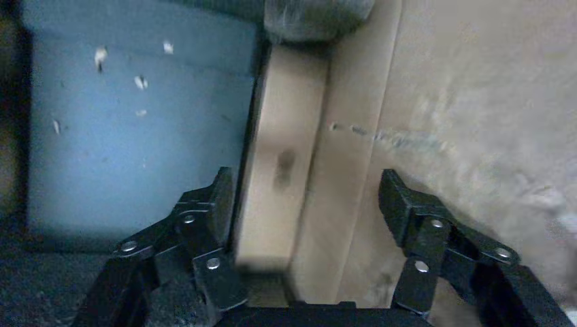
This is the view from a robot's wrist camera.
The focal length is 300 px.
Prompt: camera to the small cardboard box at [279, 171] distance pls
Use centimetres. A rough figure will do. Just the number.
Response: 26

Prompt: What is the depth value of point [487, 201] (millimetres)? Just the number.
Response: 113

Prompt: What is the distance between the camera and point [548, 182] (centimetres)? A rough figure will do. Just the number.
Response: 10

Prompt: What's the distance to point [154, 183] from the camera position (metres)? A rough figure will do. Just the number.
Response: 0.27

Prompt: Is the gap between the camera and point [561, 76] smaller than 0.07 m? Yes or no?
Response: No

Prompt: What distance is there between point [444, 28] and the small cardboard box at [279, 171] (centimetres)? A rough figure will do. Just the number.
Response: 16

